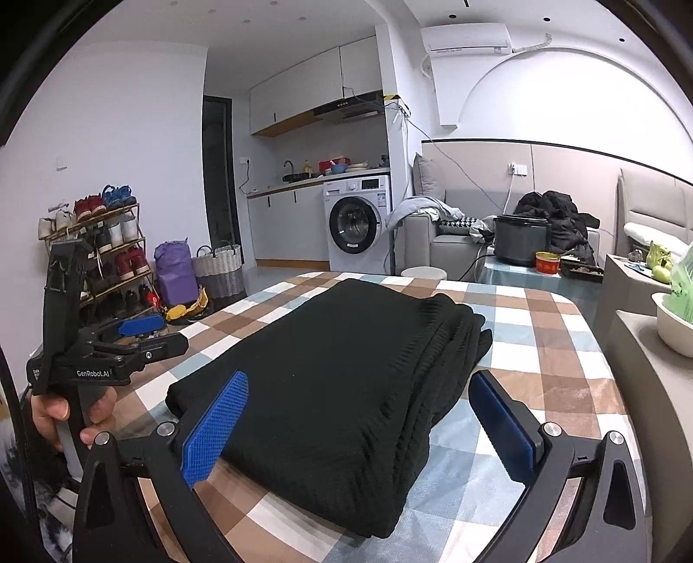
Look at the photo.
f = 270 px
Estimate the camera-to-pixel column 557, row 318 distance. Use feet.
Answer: 1.3 ft
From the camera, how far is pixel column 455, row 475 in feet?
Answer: 0.5 ft
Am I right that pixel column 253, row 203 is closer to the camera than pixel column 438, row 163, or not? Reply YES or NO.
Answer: NO
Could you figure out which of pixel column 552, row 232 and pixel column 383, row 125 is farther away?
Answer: Pixel column 383, row 125
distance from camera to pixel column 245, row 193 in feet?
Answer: 10.8 ft
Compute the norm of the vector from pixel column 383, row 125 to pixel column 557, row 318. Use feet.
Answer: 10.3 ft
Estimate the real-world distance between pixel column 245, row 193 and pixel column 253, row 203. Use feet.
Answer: 0.7 ft
